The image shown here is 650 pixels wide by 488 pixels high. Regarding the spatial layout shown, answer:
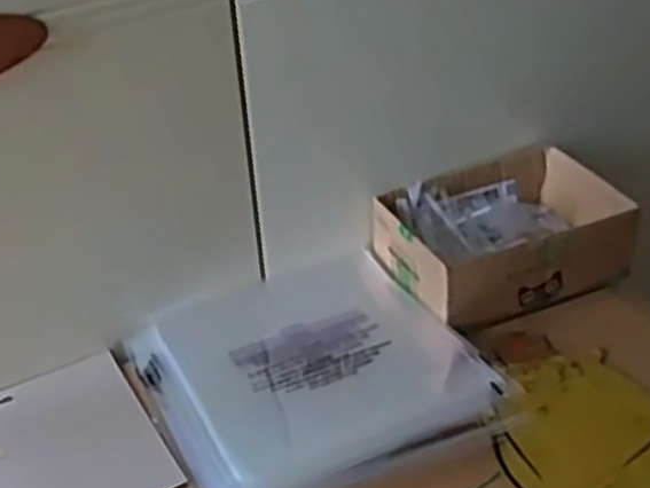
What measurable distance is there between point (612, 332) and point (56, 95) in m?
0.475

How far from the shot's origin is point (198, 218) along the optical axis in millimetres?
752

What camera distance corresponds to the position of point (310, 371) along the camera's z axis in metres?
0.706

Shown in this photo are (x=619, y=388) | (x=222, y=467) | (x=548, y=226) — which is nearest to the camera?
(x=222, y=467)

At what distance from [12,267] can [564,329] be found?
17.64 inches

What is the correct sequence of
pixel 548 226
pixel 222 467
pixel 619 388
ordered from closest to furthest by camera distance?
pixel 222 467
pixel 619 388
pixel 548 226

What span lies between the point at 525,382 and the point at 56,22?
1.451ft

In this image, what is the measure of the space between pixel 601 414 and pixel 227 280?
318 mm

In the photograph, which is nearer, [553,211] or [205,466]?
[205,466]

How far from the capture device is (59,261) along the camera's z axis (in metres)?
0.735

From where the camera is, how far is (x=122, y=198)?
0.735 metres

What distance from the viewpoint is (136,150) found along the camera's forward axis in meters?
0.726

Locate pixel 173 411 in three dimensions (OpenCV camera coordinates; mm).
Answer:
(-114, 126, 680)

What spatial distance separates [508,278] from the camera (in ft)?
2.401

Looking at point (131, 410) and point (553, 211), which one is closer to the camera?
point (131, 410)

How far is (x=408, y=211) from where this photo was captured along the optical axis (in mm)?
797

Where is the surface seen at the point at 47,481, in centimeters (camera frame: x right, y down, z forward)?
(-19.7, 16.9, 63.7)

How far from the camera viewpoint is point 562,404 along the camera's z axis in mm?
687

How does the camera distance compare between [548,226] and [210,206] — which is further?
[548,226]

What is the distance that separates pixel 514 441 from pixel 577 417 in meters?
0.059

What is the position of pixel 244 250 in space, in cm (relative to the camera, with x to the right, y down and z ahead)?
(-6.8, 0.5, 77.7)

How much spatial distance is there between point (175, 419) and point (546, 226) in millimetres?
382

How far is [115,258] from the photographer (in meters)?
0.747
